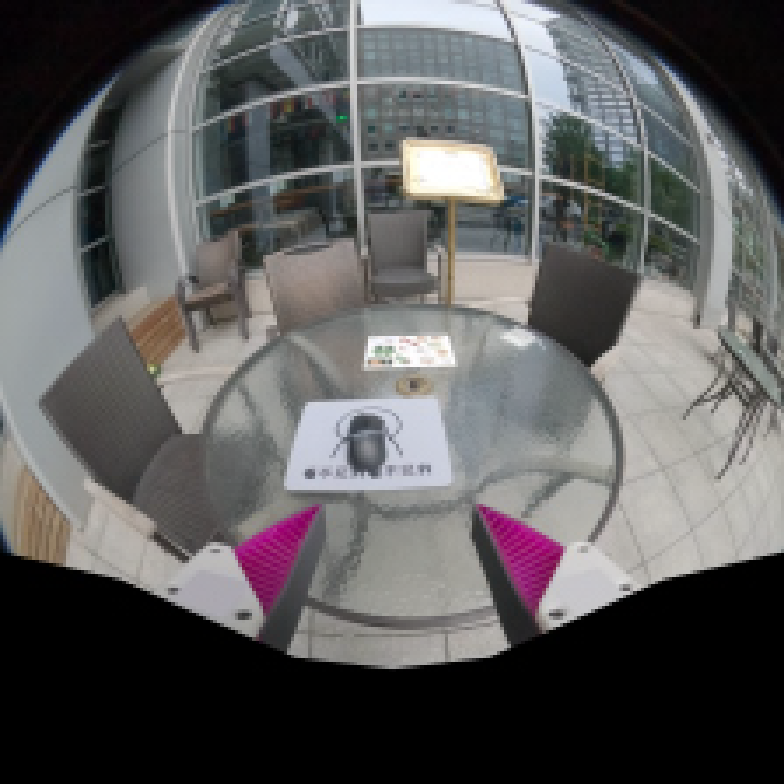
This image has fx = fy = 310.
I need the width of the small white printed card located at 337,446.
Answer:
26.3 centimetres
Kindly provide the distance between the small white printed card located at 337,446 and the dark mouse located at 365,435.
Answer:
6.7 centimetres
